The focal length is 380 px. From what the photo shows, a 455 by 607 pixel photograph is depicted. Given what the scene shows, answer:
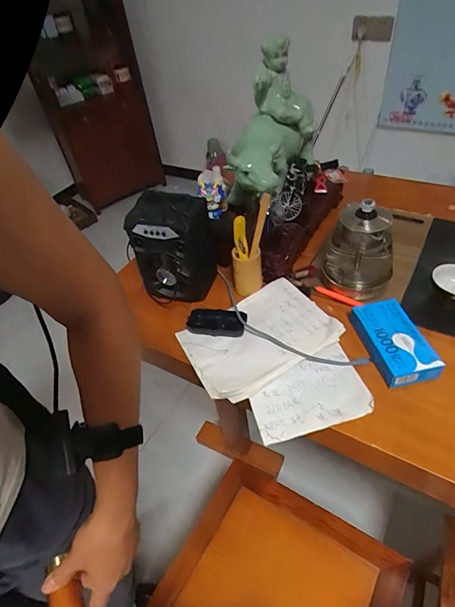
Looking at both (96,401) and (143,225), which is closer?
(96,401)

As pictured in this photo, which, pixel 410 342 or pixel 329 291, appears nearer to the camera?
pixel 410 342

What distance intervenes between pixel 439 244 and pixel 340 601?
0.777 m

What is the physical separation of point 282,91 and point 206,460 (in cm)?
108.6

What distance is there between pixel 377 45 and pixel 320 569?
1.442 metres

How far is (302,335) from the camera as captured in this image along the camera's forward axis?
67.9 centimetres

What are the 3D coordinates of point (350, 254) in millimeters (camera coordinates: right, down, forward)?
(252, -99, 772)

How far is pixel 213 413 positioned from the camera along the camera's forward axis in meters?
1.338

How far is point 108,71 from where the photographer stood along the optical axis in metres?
1.980

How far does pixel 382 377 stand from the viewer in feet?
2.017

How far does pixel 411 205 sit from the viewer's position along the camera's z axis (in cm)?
99.6

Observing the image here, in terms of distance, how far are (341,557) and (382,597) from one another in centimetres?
8.6

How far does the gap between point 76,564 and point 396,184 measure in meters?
1.006

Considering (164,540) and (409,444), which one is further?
(164,540)

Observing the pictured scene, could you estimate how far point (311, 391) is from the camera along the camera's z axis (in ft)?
2.048

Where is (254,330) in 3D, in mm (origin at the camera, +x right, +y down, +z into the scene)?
(49, 49, 685)

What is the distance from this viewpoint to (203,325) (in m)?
0.722

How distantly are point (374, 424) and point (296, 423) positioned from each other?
118 mm

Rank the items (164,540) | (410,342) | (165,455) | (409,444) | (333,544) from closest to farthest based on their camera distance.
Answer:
(409,444) < (410,342) < (333,544) < (164,540) < (165,455)

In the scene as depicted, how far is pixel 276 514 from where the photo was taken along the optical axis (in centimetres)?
77.9

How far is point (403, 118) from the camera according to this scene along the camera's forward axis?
153.8 cm

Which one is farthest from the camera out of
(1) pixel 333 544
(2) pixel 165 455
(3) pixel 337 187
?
(2) pixel 165 455

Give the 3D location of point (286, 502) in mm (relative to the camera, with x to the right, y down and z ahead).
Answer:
(124, 414, 787)
